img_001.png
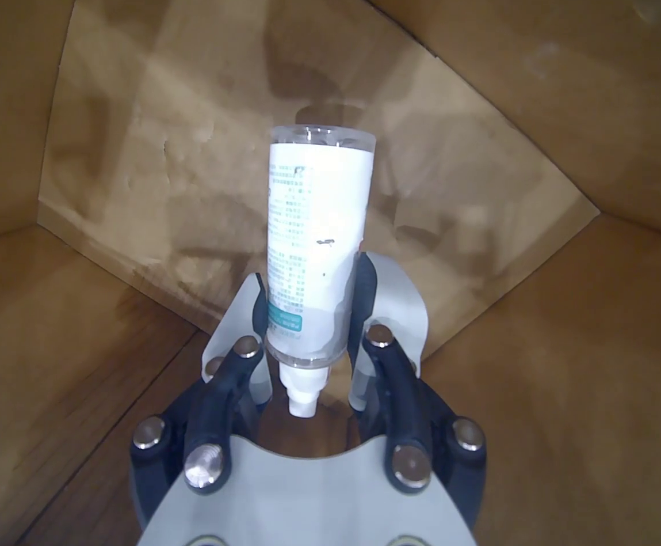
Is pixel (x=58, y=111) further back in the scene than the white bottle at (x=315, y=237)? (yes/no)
Yes.
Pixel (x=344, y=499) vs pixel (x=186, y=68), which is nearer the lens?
Pixel (x=344, y=499).
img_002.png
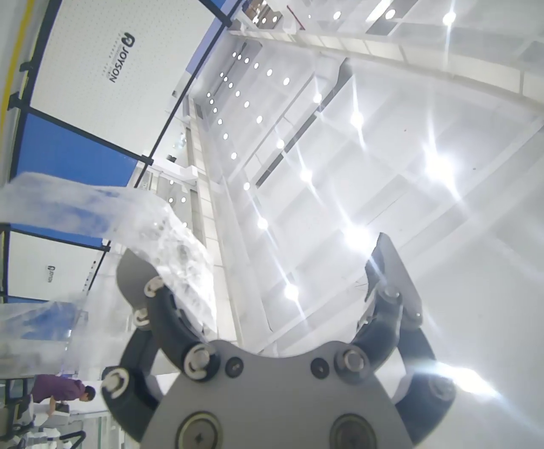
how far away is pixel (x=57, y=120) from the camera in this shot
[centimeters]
Roughly 157.9 cm.
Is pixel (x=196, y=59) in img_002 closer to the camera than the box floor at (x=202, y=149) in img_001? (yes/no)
No.
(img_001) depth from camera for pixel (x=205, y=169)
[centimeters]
Roughly 16.2 cm.
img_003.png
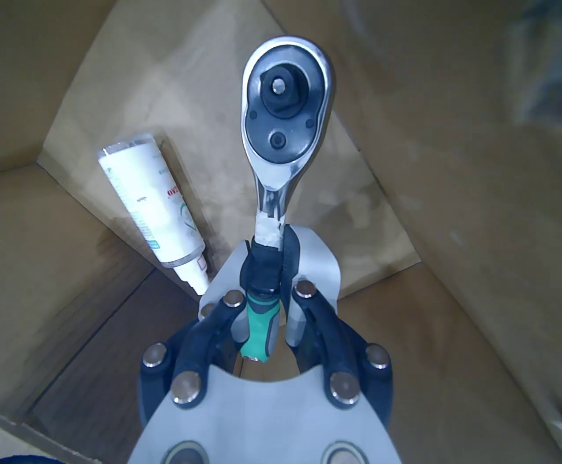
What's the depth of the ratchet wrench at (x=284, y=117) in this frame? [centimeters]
Roughly 7.8 cm.
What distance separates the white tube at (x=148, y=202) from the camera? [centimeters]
Roughly 14.4 cm.
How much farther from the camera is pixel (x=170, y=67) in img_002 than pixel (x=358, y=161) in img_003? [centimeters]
147.7 cm.
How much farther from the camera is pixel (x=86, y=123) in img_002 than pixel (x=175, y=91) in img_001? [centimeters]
152.6 cm.
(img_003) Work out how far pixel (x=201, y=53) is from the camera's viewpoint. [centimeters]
Roughly 12.8 cm.
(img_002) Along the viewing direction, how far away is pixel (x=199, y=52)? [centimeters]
Roughly 164.3 cm.
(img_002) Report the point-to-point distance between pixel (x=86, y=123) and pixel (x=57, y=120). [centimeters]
Roughly 21.6 cm.
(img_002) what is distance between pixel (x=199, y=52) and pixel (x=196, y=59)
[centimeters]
Roughly 5.3 cm.
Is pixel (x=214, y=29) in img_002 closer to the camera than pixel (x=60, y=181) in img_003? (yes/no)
No.
